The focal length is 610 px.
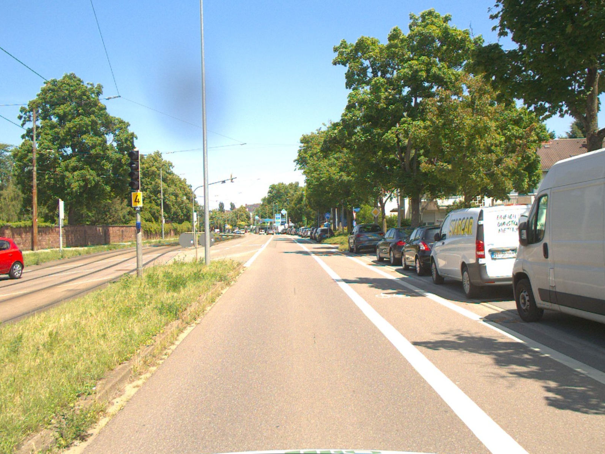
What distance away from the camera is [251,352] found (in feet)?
24.6

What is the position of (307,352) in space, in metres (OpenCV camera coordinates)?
(0.06, 1.46, 7.45)

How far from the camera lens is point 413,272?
20134 mm

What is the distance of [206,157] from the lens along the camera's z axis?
20466mm

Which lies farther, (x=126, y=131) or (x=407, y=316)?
(x=126, y=131)

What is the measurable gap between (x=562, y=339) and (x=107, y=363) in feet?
19.5

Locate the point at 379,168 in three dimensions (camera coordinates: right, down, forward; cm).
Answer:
(452, -330, 3591)

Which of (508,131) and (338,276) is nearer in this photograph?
(338,276)

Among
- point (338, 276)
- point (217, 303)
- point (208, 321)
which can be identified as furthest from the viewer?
point (338, 276)

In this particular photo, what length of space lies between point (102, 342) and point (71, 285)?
39.9 feet

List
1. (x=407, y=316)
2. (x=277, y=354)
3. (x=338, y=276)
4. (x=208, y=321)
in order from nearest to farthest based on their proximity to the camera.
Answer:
1. (x=277, y=354)
2. (x=208, y=321)
3. (x=407, y=316)
4. (x=338, y=276)

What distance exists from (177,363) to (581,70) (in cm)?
1149

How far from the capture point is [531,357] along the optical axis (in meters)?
7.19

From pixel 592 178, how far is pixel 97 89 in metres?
58.9

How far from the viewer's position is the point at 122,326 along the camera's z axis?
8.03 metres

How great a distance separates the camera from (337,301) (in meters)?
12.6

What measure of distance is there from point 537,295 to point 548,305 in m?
0.34

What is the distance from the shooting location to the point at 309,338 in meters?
8.38

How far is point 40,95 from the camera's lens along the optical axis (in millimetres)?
59767

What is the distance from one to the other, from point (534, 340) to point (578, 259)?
1194 mm

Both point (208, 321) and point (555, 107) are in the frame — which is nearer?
point (208, 321)

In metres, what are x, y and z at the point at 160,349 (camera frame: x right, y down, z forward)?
(-1.69, 1.39, 7.29)

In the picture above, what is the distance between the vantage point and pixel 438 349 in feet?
25.3
